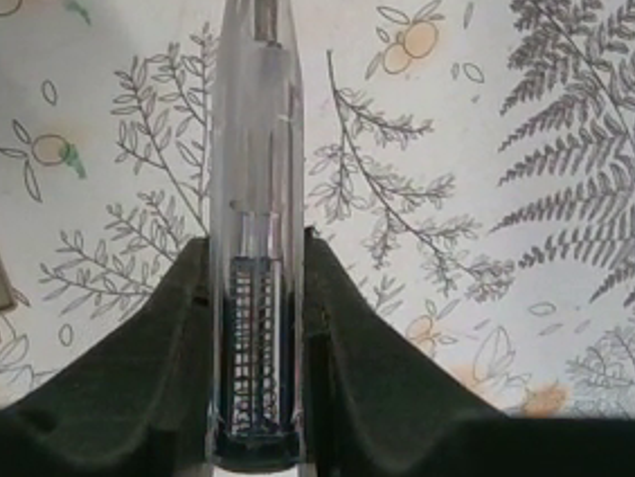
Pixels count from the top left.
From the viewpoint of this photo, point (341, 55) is 21cm away.
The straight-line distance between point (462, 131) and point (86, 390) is 18cm.
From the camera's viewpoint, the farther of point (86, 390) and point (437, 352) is point (437, 352).
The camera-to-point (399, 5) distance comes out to 21cm.
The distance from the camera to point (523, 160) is 26cm.
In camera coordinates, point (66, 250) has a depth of 21cm.
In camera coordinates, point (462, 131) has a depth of 24cm.
